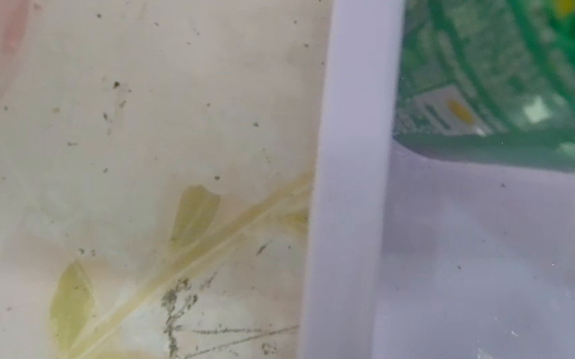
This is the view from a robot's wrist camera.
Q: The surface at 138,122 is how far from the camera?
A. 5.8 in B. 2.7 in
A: A
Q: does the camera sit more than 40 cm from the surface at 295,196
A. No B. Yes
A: A
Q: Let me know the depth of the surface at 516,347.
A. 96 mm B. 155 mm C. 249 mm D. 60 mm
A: B
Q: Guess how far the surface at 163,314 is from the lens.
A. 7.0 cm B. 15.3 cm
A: B
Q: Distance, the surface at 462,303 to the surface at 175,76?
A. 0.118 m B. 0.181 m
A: A
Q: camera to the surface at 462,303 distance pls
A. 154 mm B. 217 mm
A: A
